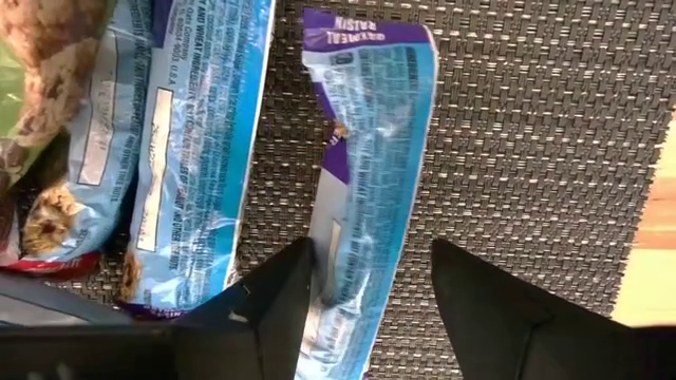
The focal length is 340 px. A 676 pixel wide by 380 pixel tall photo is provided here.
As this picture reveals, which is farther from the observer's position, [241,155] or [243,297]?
[241,155]

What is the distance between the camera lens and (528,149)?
0.113 meters

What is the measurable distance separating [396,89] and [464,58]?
40 mm

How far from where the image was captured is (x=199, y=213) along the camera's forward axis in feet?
0.307

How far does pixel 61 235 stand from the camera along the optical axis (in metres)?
0.086

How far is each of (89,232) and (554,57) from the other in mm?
145

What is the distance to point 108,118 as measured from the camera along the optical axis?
0.291 ft

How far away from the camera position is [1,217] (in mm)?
82

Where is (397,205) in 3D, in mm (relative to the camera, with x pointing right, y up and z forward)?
(15, -3, 89)

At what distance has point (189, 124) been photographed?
0.087 meters

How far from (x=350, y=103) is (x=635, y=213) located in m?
0.112

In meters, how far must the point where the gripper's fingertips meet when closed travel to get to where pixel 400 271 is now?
0.020

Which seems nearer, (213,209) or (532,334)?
(532,334)

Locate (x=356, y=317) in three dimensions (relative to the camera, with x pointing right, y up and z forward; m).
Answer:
(0.004, -0.035, 0.097)

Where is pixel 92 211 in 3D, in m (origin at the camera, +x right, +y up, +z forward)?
(-0.066, -0.005, 0.090)

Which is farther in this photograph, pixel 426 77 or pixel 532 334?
pixel 426 77

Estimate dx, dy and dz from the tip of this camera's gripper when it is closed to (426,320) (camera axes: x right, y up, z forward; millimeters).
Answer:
(22, -29, 19)

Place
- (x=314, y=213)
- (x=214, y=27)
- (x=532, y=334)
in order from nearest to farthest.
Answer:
(x=532, y=334), (x=214, y=27), (x=314, y=213)

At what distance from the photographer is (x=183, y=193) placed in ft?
0.300

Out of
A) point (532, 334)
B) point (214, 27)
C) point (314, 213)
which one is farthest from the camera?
point (314, 213)

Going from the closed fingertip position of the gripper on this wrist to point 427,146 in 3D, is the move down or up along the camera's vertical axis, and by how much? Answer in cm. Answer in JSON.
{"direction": "up", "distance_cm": 3.5}

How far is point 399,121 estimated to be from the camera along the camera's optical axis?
3.22 inches

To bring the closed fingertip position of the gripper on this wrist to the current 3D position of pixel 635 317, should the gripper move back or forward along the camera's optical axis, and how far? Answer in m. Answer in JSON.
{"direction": "forward", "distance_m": 0.021}

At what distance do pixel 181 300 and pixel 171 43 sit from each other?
0.073m

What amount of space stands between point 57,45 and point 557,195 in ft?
0.473

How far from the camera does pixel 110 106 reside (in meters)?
0.089

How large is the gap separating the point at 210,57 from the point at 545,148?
0.346 ft
